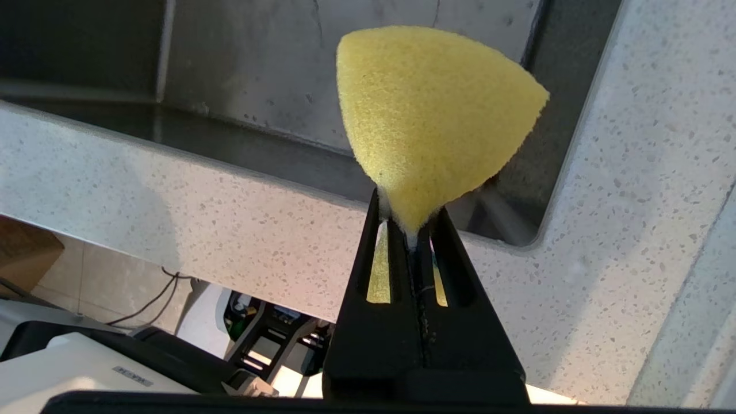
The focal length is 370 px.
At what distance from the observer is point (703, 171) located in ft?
0.814

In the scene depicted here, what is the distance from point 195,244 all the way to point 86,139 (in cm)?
13.2

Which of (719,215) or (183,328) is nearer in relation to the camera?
(719,215)

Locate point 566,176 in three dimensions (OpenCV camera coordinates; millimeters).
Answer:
(142, -24, 264)

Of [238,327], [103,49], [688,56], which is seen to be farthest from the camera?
[238,327]

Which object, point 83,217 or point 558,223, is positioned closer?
point 558,223

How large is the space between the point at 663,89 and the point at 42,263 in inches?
74.91

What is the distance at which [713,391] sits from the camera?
0.231m

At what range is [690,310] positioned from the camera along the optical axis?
0.251 metres

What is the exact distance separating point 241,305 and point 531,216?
97.1cm

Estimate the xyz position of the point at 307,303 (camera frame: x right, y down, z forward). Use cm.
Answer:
(-5.2, 7.9, 31.4)

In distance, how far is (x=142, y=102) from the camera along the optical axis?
0.498 meters

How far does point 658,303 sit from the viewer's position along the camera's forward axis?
26.7 centimetres

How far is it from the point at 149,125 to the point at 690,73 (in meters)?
0.457

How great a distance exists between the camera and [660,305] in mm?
267

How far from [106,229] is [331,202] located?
21.3 centimetres

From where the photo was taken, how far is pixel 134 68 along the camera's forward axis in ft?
1.563

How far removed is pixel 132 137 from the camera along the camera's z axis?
317mm

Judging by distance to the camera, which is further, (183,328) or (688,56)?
(183,328)

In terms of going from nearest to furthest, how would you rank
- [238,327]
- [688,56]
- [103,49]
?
[688,56] → [103,49] → [238,327]

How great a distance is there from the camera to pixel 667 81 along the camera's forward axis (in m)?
0.244

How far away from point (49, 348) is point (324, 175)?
331 mm

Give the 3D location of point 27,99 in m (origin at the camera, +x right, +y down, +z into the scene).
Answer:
(-0.332, -0.107, 0.356)
